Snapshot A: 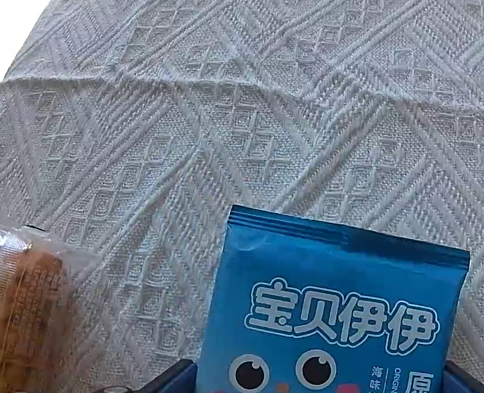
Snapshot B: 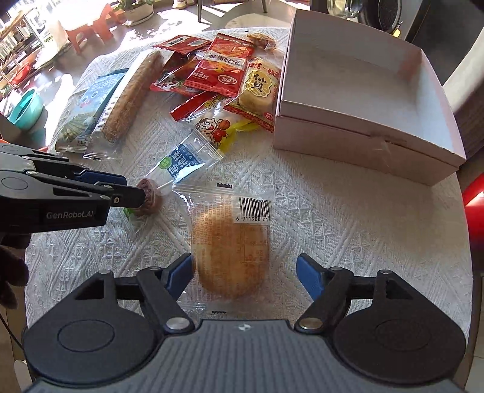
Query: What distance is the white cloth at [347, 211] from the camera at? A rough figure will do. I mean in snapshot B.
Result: 197 mm
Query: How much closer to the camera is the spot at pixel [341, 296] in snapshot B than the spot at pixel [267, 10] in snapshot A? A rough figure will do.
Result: 148 mm
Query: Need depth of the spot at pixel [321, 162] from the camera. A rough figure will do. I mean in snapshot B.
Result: 214 mm
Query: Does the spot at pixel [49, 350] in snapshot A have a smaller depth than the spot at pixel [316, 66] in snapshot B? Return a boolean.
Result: true
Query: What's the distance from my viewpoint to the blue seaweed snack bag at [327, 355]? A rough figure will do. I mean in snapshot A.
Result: 106 mm
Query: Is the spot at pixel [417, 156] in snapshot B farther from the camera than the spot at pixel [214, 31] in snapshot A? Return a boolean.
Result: false
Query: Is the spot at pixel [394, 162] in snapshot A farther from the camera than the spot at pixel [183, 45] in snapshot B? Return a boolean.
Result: false
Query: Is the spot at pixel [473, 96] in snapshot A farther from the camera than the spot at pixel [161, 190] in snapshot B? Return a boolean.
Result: false
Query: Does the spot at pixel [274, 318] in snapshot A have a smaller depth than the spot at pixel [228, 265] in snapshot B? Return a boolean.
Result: true
